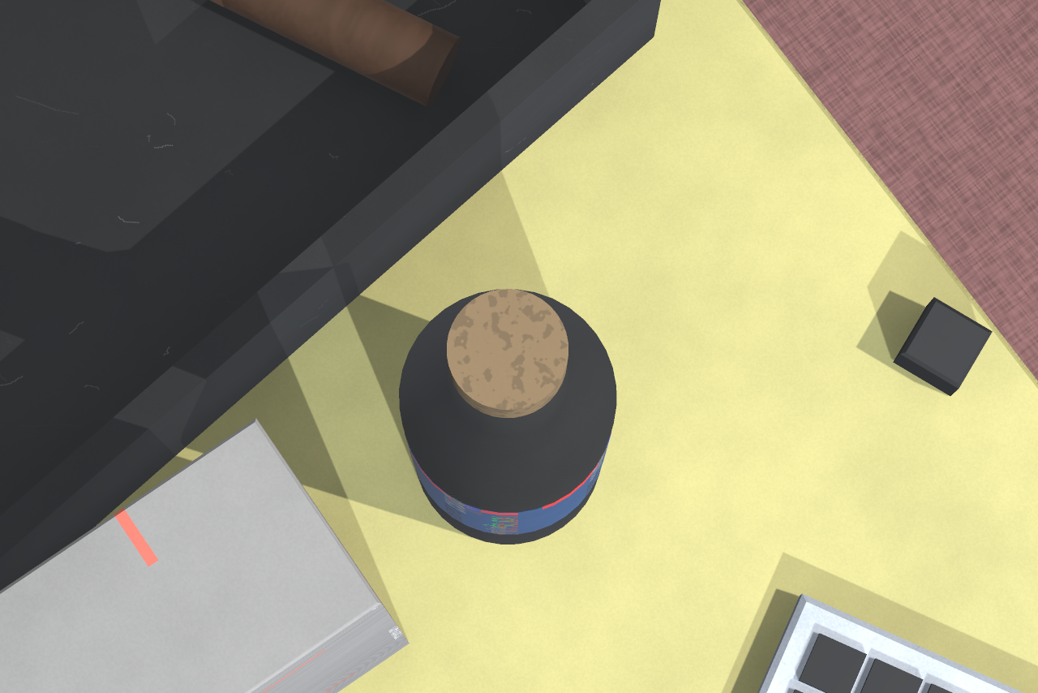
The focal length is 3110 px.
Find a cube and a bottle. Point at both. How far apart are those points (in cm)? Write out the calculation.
Cube: pixel (942, 346), depth ≈ 97.5 cm
Bottle: pixel (508, 414), depth ≈ 76.9 cm
Difference across the image ≈ 13.7 cm
Depth difference = 97.5 - 76.9 = 20.6 cm
Distance = √(difference across the image² + depth difference²) = √(13.7² + 20.6²) = 24.7 cm
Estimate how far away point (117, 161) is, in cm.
100.1
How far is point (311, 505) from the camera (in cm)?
77.3
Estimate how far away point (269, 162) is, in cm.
100.1
